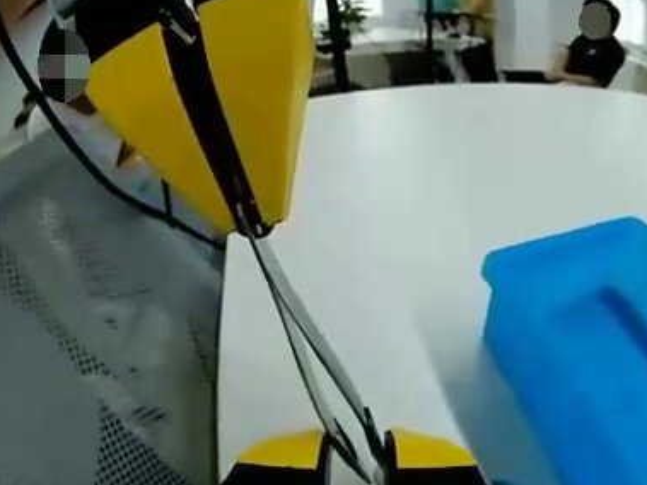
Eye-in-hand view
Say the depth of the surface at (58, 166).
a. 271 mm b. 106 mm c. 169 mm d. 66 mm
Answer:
c. 169 mm
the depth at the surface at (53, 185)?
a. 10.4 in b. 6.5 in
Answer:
b. 6.5 in
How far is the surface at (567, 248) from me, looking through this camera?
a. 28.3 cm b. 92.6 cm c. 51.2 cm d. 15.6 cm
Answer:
d. 15.6 cm
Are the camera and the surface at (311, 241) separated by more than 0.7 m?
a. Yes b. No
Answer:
b. No
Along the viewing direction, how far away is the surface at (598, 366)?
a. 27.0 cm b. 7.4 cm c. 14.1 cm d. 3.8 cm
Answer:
c. 14.1 cm
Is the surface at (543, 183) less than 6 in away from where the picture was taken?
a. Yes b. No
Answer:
b. No
